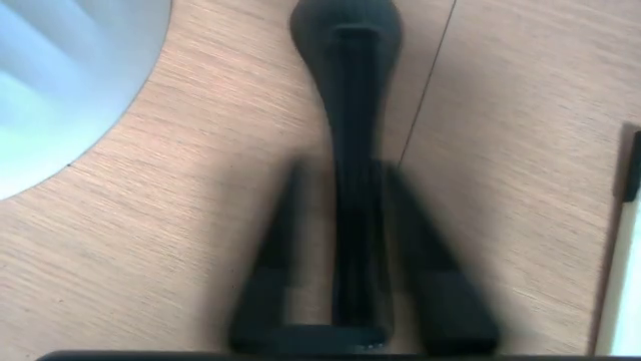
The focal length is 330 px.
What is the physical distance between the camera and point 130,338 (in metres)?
0.116

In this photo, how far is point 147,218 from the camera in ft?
0.404

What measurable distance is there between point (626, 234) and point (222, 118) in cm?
16.6

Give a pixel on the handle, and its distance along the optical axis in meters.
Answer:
(350, 60), 0.114 meters

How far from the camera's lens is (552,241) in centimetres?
13.3

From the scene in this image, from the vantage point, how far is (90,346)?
0.120 m

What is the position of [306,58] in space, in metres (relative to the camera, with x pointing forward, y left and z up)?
(0.128, 0.005, 0.047)

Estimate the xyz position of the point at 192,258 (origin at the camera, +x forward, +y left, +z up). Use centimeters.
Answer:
(12.2, 4.7, -2.9)

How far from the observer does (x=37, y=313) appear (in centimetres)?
11.6

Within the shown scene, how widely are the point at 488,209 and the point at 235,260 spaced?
10.3 centimetres

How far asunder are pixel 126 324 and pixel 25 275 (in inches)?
1.61

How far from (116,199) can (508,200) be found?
15.6 centimetres

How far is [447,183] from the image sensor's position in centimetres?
13.5

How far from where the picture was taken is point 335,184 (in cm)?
11.7

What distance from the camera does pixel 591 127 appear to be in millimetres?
144
